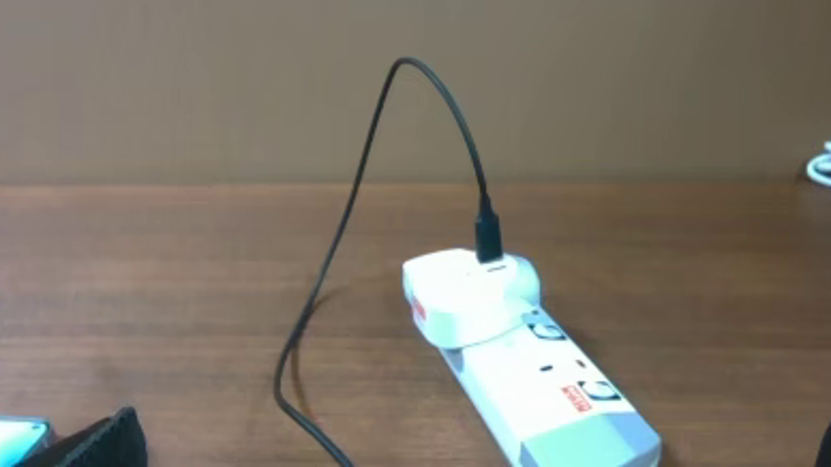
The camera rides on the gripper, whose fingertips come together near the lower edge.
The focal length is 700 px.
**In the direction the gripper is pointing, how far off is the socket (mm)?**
210

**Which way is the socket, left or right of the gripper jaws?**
right

